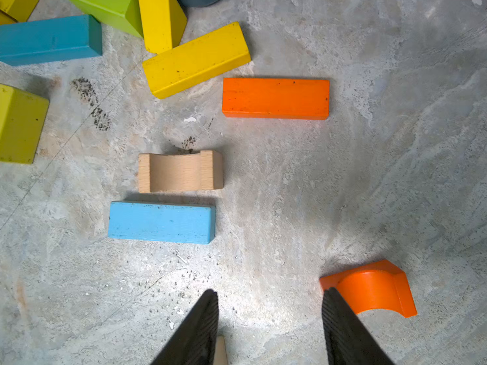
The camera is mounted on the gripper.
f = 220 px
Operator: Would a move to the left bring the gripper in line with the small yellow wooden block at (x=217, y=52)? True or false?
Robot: true
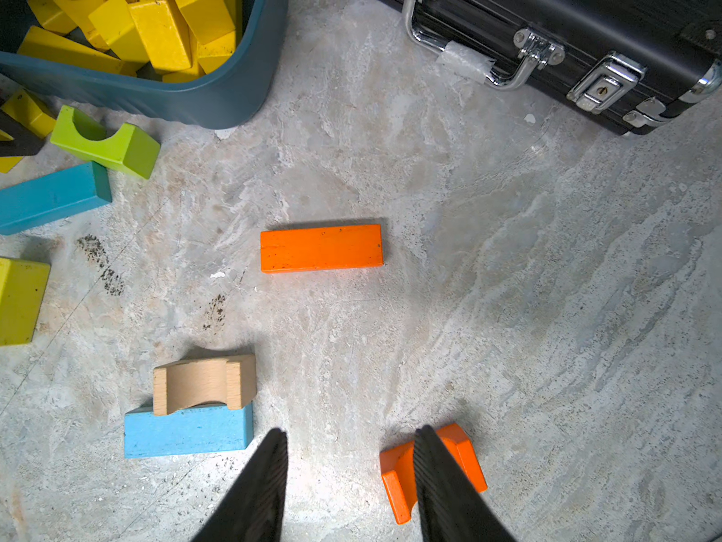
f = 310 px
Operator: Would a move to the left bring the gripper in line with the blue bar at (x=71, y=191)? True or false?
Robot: true
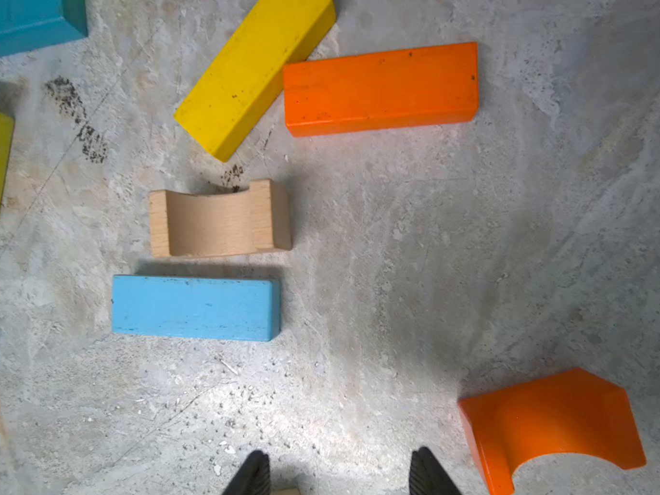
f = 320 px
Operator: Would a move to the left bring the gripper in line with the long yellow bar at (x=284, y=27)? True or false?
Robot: true
